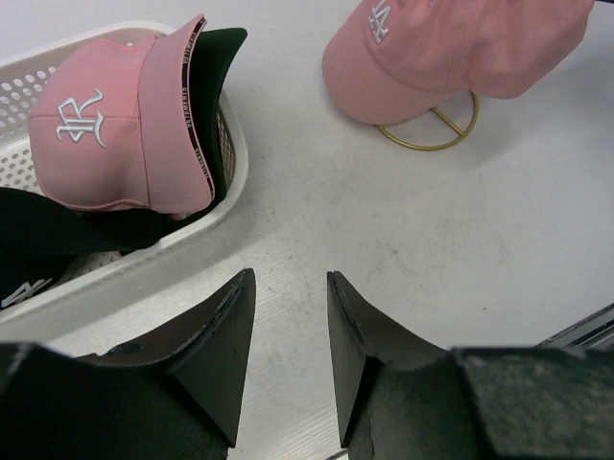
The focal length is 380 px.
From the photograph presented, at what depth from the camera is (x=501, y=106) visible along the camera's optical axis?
476 mm

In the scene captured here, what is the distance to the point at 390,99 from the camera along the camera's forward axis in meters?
0.366

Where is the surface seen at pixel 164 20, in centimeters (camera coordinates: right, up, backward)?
(-18.3, 27.8, -48.6)

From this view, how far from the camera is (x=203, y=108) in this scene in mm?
264

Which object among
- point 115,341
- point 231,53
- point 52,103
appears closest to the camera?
point 231,53

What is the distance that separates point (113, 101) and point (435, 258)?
347 millimetres

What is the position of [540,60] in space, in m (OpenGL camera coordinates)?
(0.181, 0.133, -0.287)

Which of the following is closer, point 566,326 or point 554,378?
point 554,378

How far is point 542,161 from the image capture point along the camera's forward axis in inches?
18.01

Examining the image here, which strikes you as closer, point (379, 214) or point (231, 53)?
point (231, 53)

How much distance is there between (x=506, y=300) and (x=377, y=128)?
245mm

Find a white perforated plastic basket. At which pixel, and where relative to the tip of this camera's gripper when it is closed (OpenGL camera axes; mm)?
[235, 163], offset (-58, 82, -195)

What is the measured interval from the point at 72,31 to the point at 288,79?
0.283 metres

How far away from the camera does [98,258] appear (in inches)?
15.31

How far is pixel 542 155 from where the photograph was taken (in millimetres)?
460

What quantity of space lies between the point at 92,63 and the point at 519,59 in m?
0.343

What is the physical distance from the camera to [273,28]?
1.610 ft

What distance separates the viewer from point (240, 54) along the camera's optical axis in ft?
1.567
